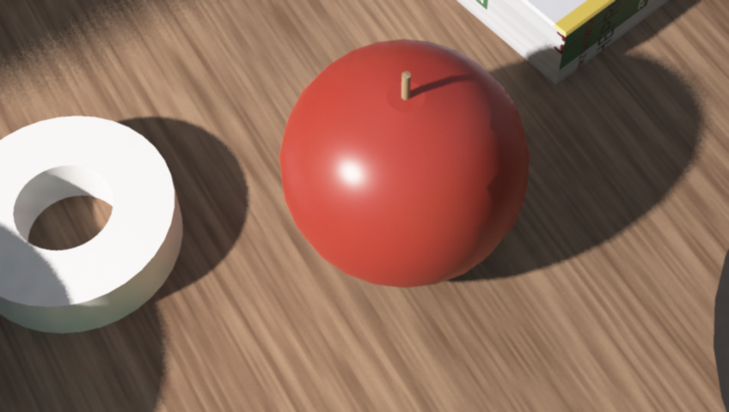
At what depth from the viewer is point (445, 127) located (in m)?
0.35

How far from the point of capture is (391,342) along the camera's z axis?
0.39 metres

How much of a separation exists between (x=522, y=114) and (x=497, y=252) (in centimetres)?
5.7

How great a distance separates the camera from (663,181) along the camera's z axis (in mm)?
419

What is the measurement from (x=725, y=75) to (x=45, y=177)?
0.24 metres

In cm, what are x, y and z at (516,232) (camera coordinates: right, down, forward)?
(5.0, 0.9, 40.9)

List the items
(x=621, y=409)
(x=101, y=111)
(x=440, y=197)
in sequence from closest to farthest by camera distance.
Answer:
(x=440, y=197) → (x=621, y=409) → (x=101, y=111)

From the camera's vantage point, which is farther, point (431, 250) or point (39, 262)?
point (39, 262)

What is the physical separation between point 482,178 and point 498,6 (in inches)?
4.30

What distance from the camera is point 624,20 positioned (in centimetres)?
44.2

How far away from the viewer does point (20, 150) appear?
406 mm

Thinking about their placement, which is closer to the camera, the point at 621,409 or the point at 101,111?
the point at 621,409

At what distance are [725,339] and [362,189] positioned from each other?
120mm

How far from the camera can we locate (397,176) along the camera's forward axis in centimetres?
34.5

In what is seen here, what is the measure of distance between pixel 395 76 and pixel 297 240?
0.257 feet

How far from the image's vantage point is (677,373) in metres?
0.38

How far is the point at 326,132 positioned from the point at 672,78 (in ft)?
0.50

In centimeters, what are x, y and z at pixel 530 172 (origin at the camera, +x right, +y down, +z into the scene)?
(5.7, -1.2, 42.1)

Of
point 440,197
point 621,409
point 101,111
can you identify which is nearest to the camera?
point 440,197

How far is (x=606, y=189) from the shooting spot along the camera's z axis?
1.370 feet

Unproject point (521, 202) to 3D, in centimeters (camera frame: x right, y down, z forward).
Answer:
(4.8, -0.1, 37.5)

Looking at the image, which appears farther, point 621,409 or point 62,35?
point 62,35

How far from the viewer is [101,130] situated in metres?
0.41
